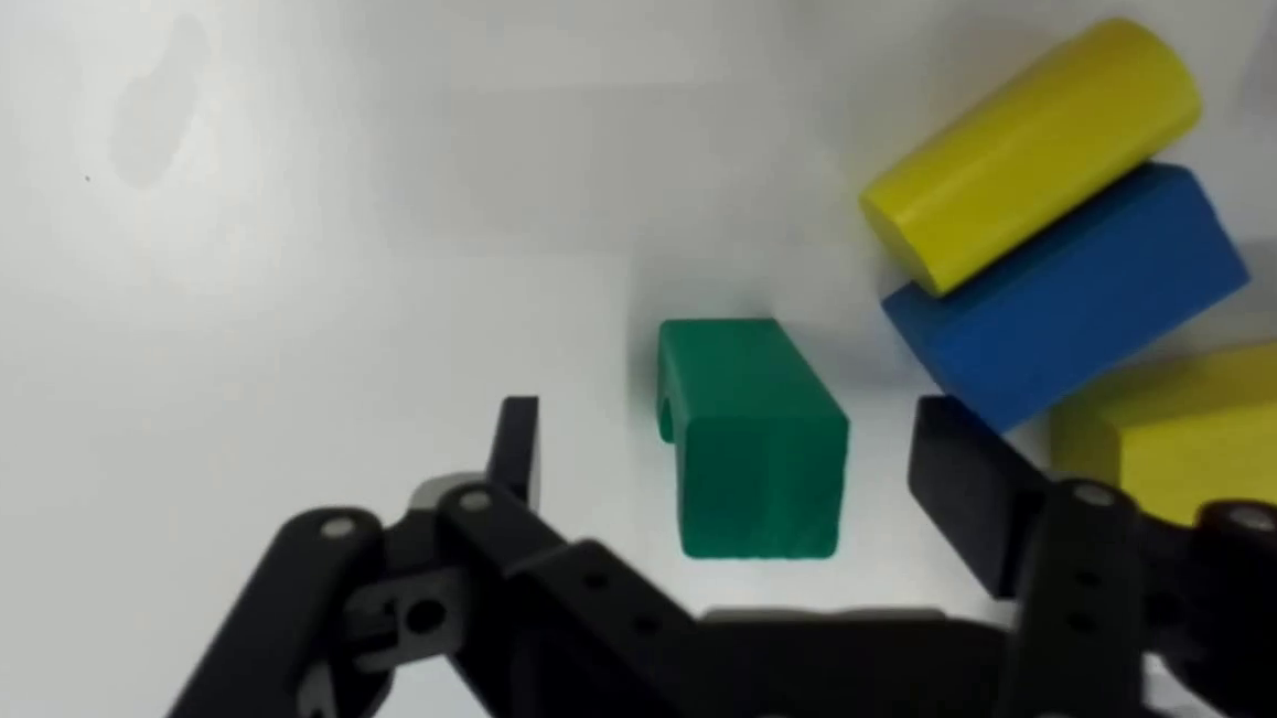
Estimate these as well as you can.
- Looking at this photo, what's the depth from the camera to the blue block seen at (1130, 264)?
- 0.163 meters
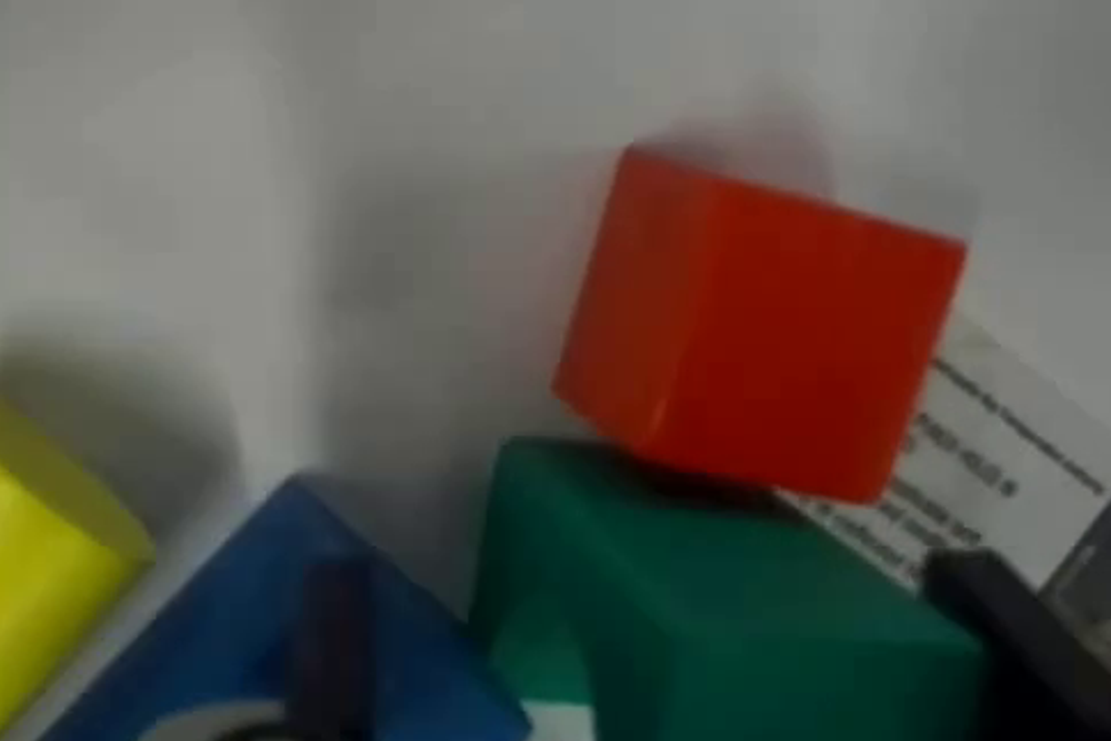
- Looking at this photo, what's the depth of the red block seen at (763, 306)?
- 0.168 meters
